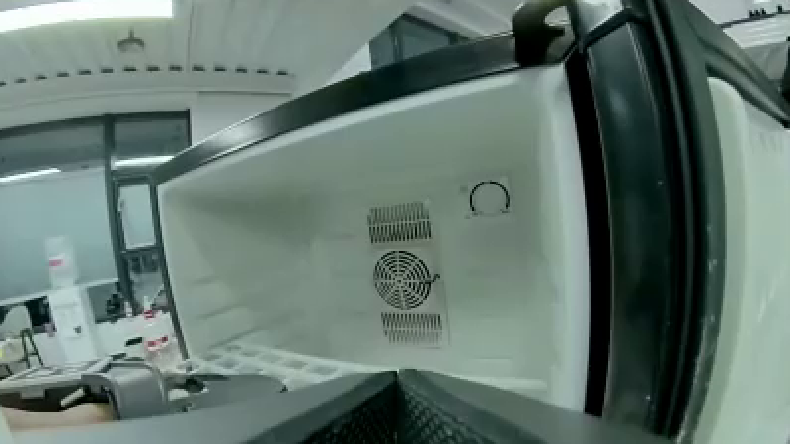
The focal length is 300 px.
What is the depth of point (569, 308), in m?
0.14
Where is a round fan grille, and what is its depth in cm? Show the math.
Position in the image: (401, 279)
Endpoints: (402, 251), (402, 308)
Size in the image = 308 - 251 = 57 px
True size ≈ 8.3 cm
Depth = focal length × true size / size in the image = 300 × 8.3 / 57 = 43.7 cm
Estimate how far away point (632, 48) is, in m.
0.08
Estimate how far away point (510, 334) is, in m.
0.36
